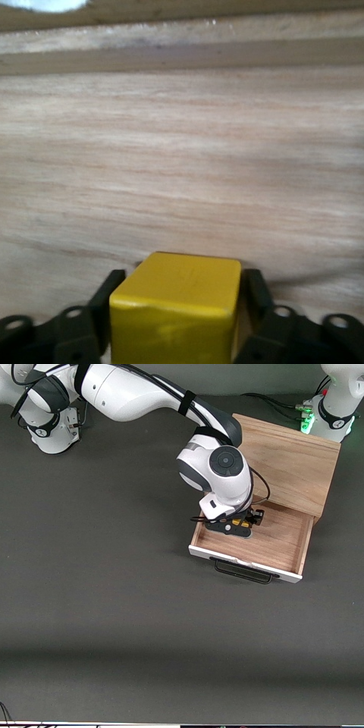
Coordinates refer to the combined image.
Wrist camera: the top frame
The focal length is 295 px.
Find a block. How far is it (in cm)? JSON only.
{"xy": [176, 304], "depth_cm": 11.2}
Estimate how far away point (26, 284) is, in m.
0.19
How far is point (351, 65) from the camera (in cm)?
13.0
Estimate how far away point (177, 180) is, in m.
0.16
